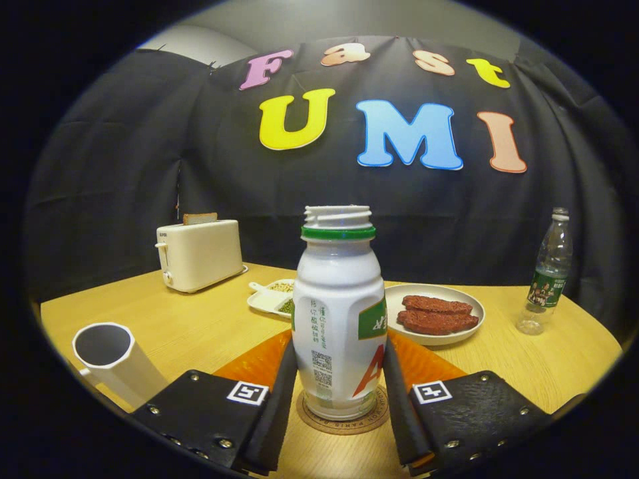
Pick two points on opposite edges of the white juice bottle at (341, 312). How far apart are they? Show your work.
Physical size: about 4.6 cm
Opposite edges: (293, 314), (386, 311)
Size in the image = sqrt((386 - 293)^2 + (314 - 311)^2) = 93 px
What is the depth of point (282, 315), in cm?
31.8
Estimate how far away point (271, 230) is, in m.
0.767
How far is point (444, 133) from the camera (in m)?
0.563
